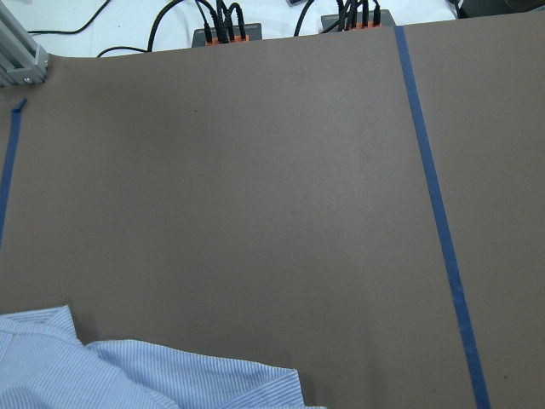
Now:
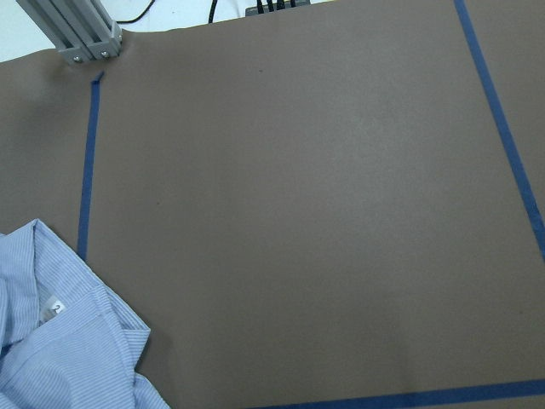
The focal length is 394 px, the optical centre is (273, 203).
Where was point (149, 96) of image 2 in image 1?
[74, 130]
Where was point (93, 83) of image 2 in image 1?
[13, 111]
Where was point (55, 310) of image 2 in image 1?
out of view
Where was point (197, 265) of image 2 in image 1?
[110, 325]
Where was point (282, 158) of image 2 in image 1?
[210, 209]
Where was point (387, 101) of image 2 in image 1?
[323, 154]
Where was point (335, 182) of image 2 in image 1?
[262, 240]
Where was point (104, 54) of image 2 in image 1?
[27, 80]
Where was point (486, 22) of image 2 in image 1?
[428, 75]
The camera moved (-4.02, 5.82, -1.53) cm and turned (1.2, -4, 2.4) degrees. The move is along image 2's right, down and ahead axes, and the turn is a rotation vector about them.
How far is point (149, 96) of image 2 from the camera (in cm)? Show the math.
Same point in image 1: (74, 130)
Lens distortion: small
With the camera's turn undone = (74, 130) rotated by (-1.2, 4, -2.4) degrees = (105, 148)
Shift in y = 148 - 96 = 52 px
Pixels from centre = 148 - 203 = -55 px
Depth = (focal length × move down - pixels from centre × move ahead) / shift = (394 × 5.82 - (-55) × (-1.53)) / 52 = (2293.08 - 84.15) / 52 = 2208.93 / 52 = 42.5 cm
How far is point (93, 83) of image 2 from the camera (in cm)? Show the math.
Same point in image 1: (13, 111)
Lens distortion: small
With the camera's turn undone = (13, 111) rotated by (-1.2, 4, -2.4) degrees = (49, 133)
Shift in y = 133 - 83 = 50 px
Pixels from centre = 133 - 203 = -70 px
Depth = (focal length × move down - pixels from centre × move ahead) / shift = (394 × 5.82 - (-70) × (-1.53)) / 50 = (2293.08 - 107.1) / 50 = 2185.98 / 50 = 43.7 cm
